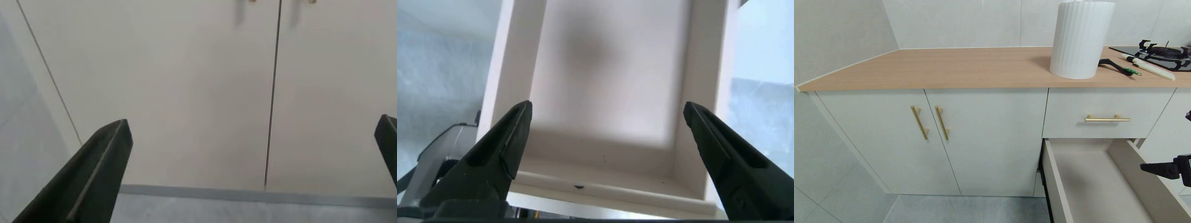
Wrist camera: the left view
Q: In terms of distance from the camera, does the closed cabinet doors @ (268,58) exceed the spot at pixel (175,159)? Yes or no?
A: no
Q: Which is closer: the spot at pixel (266,158), the spot at pixel (16,21)?
A: the spot at pixel (16,21)
Q: Depth estimate for the spot at pixel (50,21), please.
A: 54.6 cm
Q: Find the distance between the spot at pixel (89,32) and the camera.
A: 54.6 cm
Q: What's the depth of the spot at pixel (390,105) in this frame?
A: 53.1 cm
Q: How far does the spot at pixel (324,66) lie from the point of view of this shot?
A: 51.1 cm
Q: How far apart are the closed cabinet doors @ (268,58) and the spot at pixel (266,158) in real space, point to point?
A: 23.1 cm
